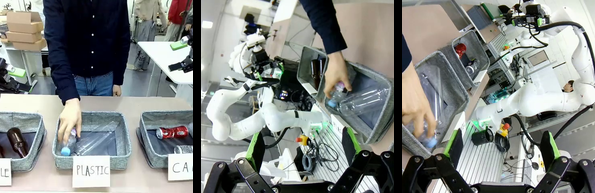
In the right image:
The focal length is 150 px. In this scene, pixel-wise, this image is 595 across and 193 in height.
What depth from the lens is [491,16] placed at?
1.788 meters

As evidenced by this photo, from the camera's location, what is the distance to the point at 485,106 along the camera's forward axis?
0.917 m

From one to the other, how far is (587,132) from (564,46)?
1951 mm

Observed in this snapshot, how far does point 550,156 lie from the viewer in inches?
4.55

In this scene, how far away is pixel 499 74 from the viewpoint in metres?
2.142

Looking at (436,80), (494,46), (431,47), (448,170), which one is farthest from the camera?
(494,46)

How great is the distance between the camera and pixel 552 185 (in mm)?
73

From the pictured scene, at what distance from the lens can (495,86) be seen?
2124 mm

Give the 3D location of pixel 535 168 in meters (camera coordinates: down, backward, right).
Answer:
(0.606, -1.103, 0.316)

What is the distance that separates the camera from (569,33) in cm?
270.7

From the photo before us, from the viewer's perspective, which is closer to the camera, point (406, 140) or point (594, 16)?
point (406, 140)

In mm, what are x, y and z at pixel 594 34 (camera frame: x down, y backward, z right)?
(-1409, -2578, 2177)

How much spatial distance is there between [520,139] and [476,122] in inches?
17.49

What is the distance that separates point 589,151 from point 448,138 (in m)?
3.004

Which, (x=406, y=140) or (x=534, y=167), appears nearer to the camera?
(x=406, y=140)

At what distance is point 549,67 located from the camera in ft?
6.489

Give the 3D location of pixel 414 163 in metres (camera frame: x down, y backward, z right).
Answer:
(0.049, -0.087, -0.062)

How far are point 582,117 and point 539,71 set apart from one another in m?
1.881

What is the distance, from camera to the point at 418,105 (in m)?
0.279

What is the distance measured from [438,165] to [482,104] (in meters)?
0.923

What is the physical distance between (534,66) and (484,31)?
87.9 cm

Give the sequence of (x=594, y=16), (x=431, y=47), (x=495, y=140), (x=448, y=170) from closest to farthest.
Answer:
(x=448, y=170), (x=431, y=47), (x=495, y=140), (x=594, y=16)

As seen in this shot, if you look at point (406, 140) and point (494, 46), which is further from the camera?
point (494, 46)
